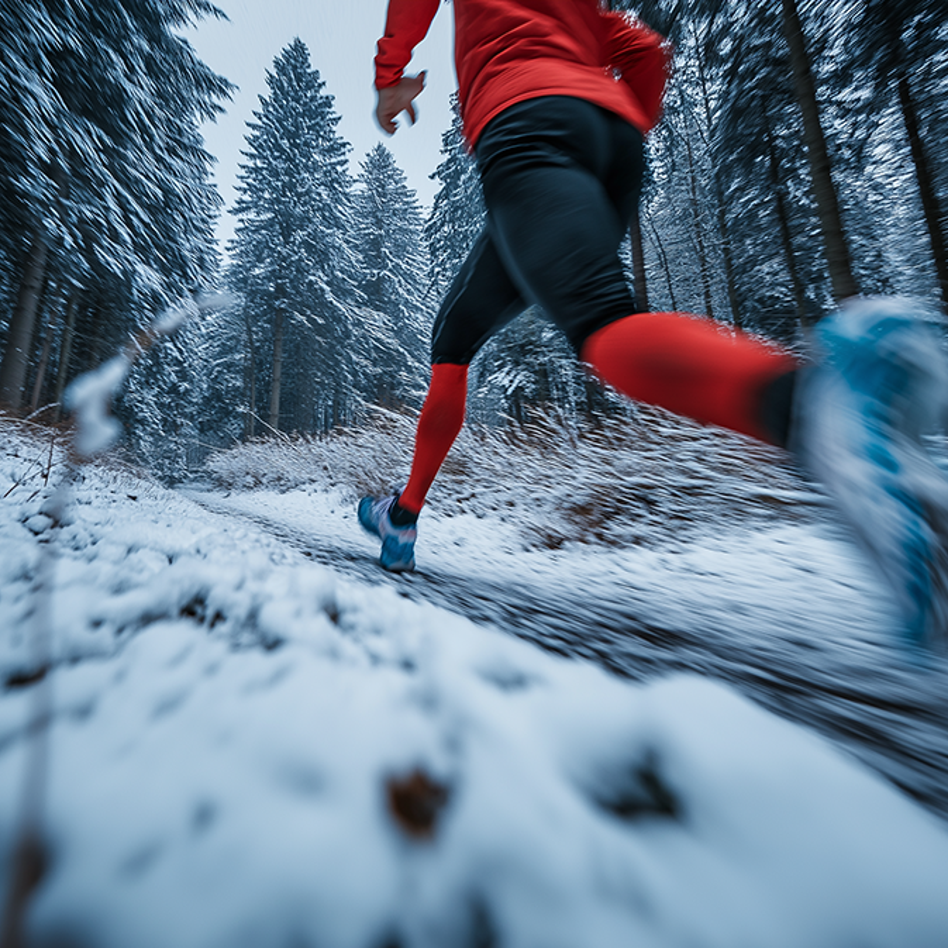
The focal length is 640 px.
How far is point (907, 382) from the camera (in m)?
0.56
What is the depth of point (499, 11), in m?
0.91
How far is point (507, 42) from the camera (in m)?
0.90
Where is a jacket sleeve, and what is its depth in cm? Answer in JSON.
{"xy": [637, 61], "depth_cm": 103.8}
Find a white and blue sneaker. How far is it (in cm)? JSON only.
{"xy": [892, 459], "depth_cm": 53.5}
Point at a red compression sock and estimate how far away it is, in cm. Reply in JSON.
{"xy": [689, 366], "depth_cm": 63.7}
